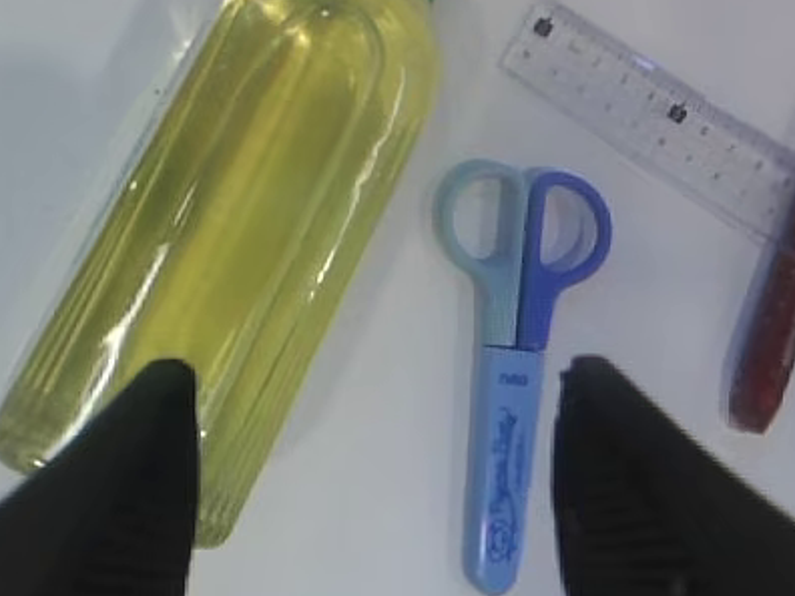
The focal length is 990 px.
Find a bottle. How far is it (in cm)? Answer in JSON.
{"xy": [227, 243], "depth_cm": 22.3}
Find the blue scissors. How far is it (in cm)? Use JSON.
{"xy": [516, 287], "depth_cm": 29.1}
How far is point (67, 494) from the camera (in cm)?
8.6
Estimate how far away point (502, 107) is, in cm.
30.4
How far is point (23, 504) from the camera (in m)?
0.085
